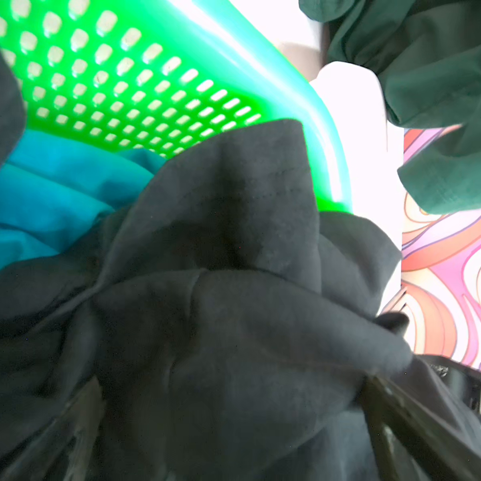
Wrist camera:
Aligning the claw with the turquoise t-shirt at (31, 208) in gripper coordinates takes 2.6 inches left and 2.2 inches up.
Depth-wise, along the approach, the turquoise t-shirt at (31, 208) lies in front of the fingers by 0.8 inches.
